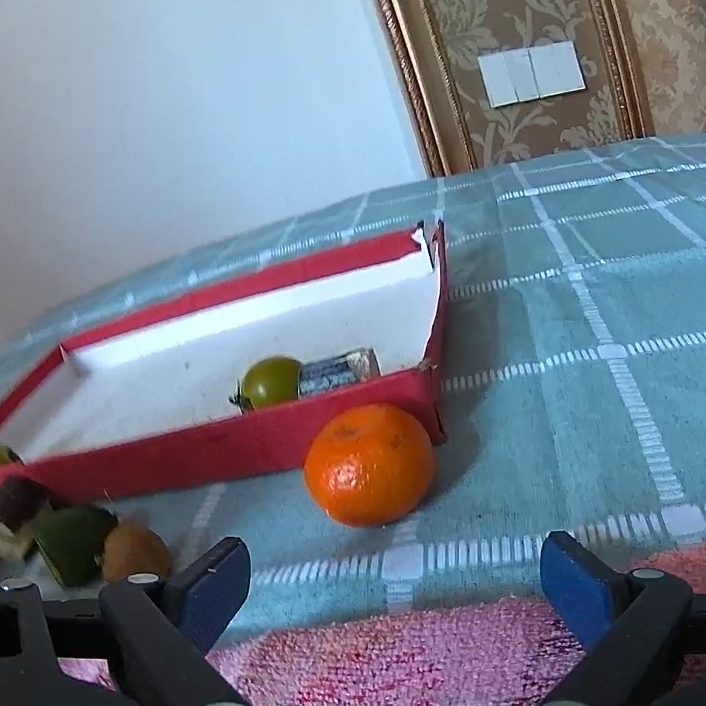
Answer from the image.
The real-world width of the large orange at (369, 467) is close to 4 cm.
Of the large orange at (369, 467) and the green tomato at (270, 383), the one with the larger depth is the green tomato.
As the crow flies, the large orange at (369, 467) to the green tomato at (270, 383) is 9 cm.
